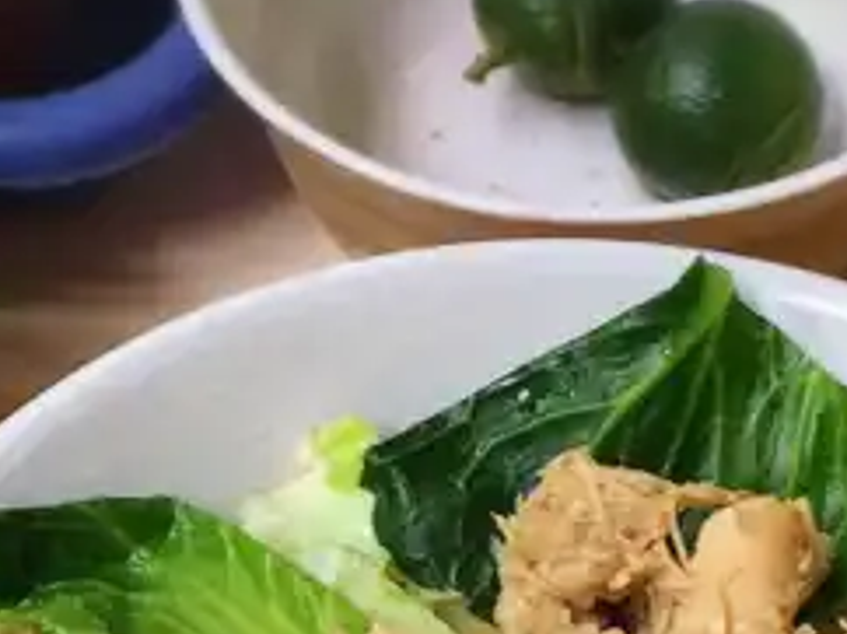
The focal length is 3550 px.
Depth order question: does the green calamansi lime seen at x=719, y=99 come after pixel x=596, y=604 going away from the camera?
yes
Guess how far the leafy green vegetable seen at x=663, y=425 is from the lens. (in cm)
around 41.0 centimeters
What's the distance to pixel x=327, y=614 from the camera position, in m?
around 0.403 meters
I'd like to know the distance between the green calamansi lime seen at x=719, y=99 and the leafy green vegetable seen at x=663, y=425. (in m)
around 0.075 meters
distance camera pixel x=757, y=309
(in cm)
around 40.9 centimeters
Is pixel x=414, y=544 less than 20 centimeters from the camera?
no
